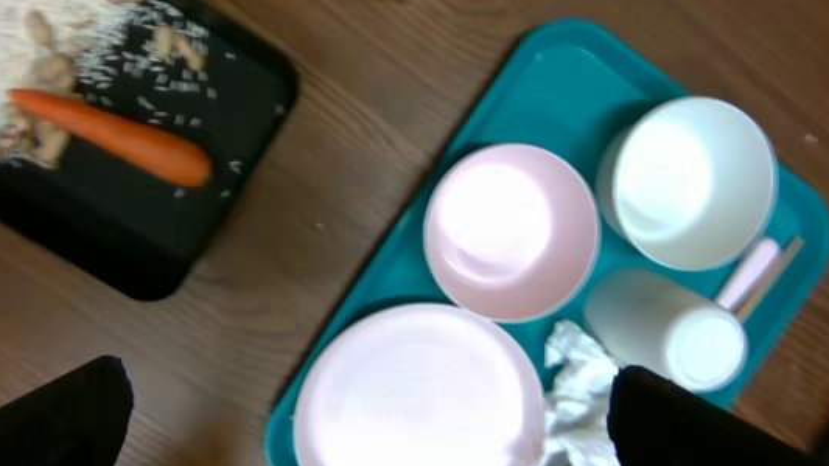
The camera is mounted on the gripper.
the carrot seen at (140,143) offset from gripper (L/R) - 0.150 m left.
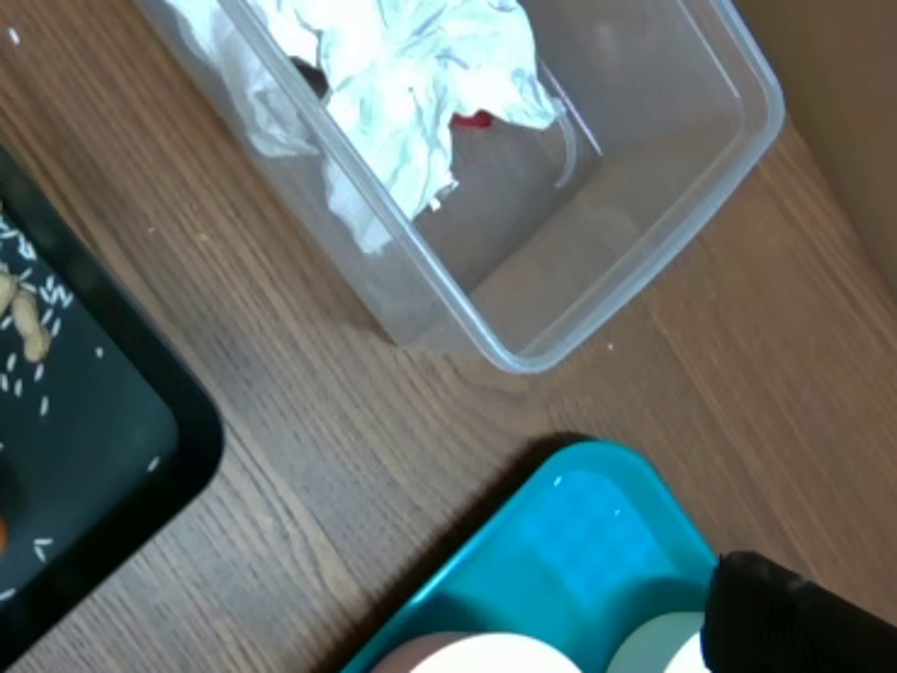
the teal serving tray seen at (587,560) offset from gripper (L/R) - 0.127 m right.
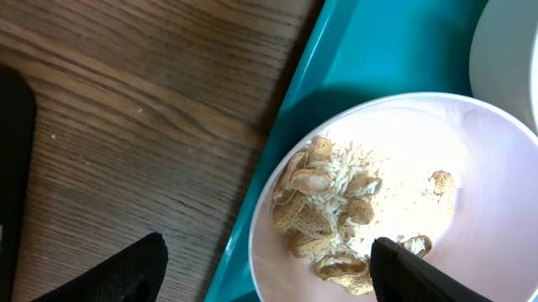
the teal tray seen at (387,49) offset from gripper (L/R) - 0.057 m right.
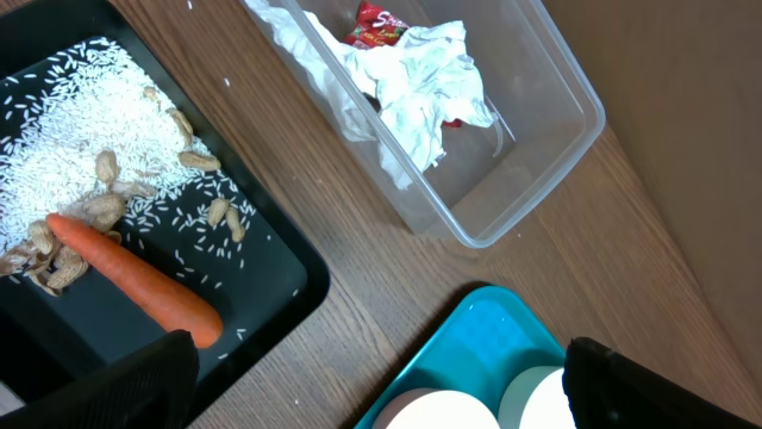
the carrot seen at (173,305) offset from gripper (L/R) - 0.143 m left.
